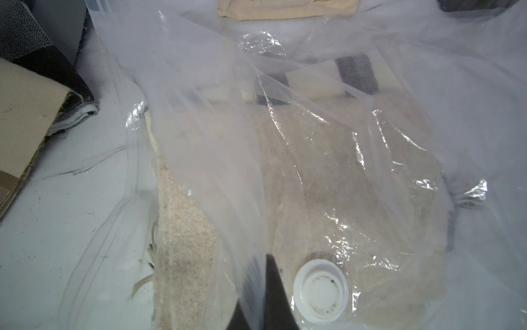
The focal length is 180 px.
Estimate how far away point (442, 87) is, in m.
0.27
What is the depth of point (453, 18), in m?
0.29
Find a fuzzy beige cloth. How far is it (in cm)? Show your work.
Position in the image: (273, 10)
Edges: (217, 10), (356, 10)
Apparent size = 356 − 217 = 139 px
Real size ≈ 23.0 cm
Distance = focal length × real size ÷ apparent size = 180 × 23.0 ÷ 139 = 29.8 cm
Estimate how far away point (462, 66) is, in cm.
27.9
